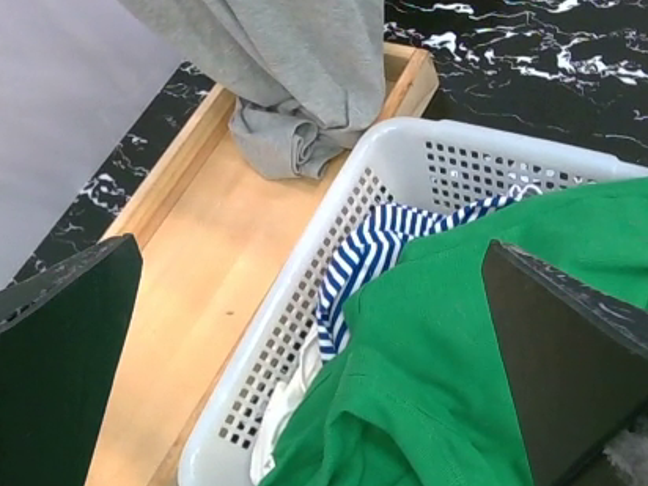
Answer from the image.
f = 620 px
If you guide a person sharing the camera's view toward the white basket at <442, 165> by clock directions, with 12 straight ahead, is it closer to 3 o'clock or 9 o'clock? 3 o'clock
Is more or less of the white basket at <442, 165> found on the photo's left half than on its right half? less
